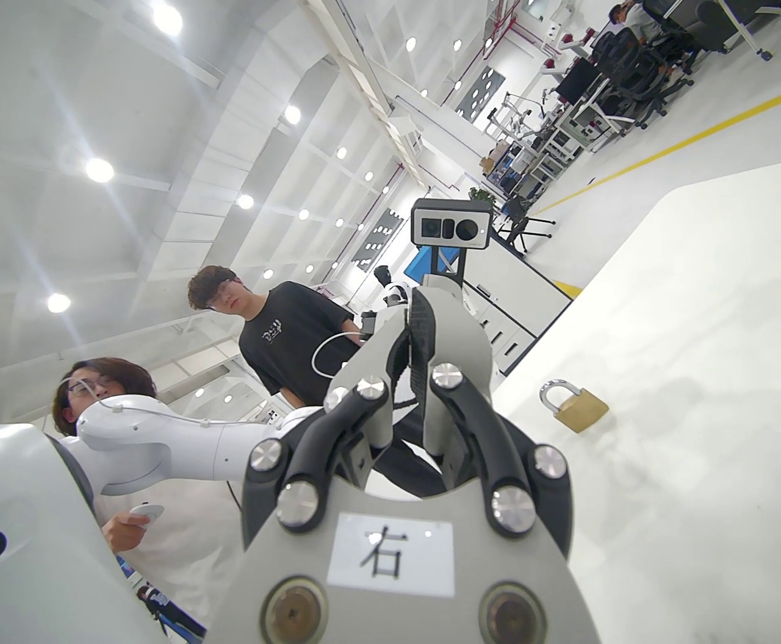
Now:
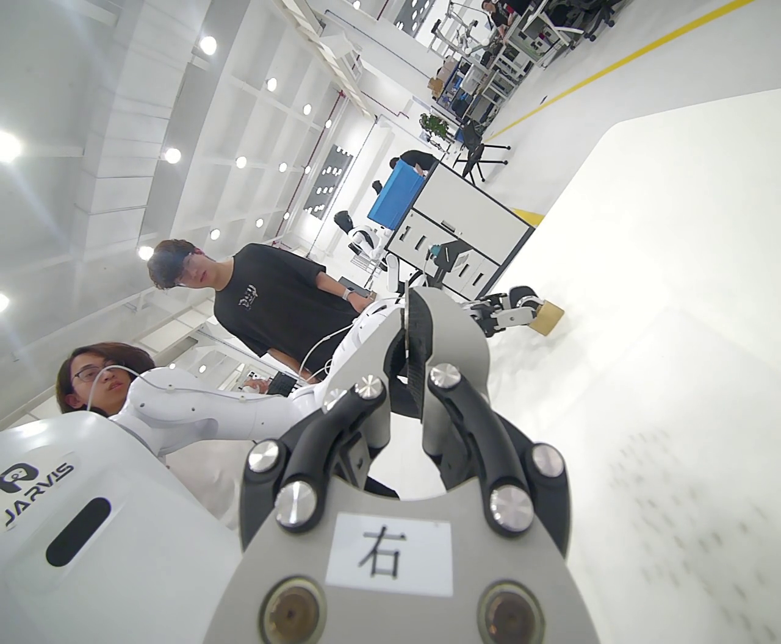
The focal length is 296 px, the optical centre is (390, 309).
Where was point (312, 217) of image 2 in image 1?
[358, 269]
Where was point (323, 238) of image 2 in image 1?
[364, 290]
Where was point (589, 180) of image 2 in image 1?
[638, 248]
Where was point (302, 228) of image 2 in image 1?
[347, 278]
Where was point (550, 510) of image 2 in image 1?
on the gripper
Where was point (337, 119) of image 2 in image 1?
[394, 187]
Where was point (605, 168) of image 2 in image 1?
[658, 235]
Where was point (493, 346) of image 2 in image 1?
hidden
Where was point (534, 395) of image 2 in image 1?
hidden
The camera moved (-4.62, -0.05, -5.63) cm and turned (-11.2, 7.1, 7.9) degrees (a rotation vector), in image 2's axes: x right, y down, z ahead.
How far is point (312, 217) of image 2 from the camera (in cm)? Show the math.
Match in image 1: (358, 269)
Lens distortion: small
With the camera's turn undone = (358, 269) rotated by (11.2, -7.1, -7.9) degrees = (308, 214)
Shift in x = 308 − 312 = -4 px, too small to triangulate
Estimated depth ≈ 577.8 cm
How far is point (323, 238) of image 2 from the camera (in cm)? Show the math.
Match in image 1: (364, 290)
Lens distortion: small
With the camera's turn undone = (364, 290) rotated by (11.2, -7.1, -7.9) degrees = (318, 236)
Shift in x = 318 − 323 = -5 px, too small to triangulate
Estimated depth ≈ 559.1 cm
